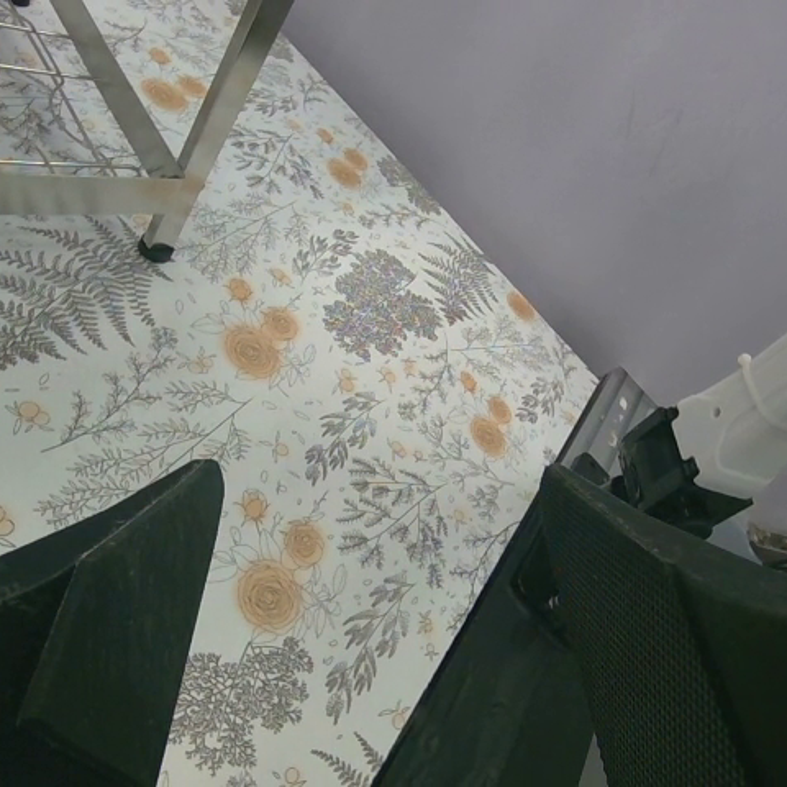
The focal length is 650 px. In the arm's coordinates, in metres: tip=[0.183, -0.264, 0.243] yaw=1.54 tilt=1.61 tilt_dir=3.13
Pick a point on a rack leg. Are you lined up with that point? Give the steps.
Rack leg: pixel (266, 33)
Going straight down, the gripper lands at: (99, 711)
Gap right in the picture ≈ -0.053 m (as if seen from straight overhead; perspective puts the point's pixel right of the landing spot)
Gap up in the picture ≈ 0.276 m
Picture right, in the arm's axes = (cos(yaw), sin(yaw)) = (cos(1.54), sin(1.54)) = (0.031, 1.000)
Picture up, in the arm's axes = (-sin(yaw), cos(yaw)) = (-1.000, 0.031)
Move = gap right × picture right + gap up × picture up = -0.053 × (0.031, 1.000) + 0.276 × (-1.000, 0.031) = (-0.278, -0.044) m
Goal = tip + move = (0.183, -0.264) + (-0.278, -0.044) = (-0.095, -0.308) m
Distance to move = √((-0.278)² + (-0.044)²) = 0.281 m
Lined up (within 0.02 m)? 0.281 ≥ 0.02, so no
